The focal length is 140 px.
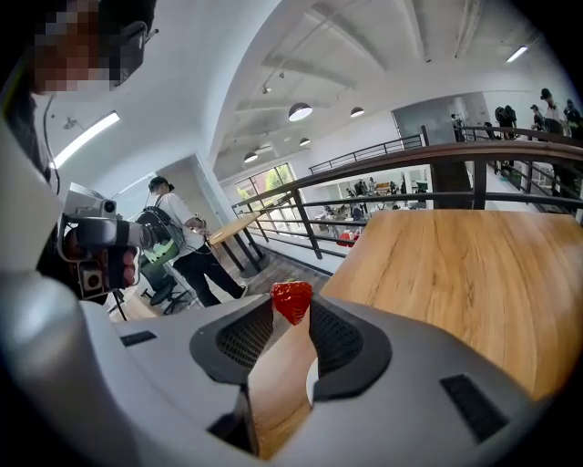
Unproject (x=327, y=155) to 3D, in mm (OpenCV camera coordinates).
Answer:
(1599, -3420, 5698)

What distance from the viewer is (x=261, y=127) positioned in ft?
12.89

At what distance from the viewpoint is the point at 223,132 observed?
5.097ft

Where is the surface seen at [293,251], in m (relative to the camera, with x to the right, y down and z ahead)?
(0.023, 0.251, 1.741)

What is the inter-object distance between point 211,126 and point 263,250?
2042 millimetres

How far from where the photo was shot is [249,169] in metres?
4.82

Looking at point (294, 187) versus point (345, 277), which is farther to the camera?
point (294, 187)

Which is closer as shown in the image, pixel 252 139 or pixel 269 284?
pixel 269 284

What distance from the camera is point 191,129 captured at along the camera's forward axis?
182.7cm

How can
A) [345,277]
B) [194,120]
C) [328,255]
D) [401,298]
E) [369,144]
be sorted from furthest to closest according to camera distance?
[369,144], [194,120], [328,255], [345,277], [401,298]

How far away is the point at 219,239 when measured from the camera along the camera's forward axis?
1.43 metres

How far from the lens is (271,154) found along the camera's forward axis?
191.82 inches

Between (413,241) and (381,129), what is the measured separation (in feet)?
18.24

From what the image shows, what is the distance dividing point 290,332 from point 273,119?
522.1 centimetres

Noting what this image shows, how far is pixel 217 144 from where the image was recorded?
181.6 centimetres

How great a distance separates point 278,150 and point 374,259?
559.4 cm

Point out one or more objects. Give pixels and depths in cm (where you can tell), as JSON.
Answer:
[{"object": "red strawberry", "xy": [292, 300], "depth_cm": 9.9}, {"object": "plate", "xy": [310, 383]}, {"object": "railing", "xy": [438, 154]}]

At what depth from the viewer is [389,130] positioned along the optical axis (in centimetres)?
352.0
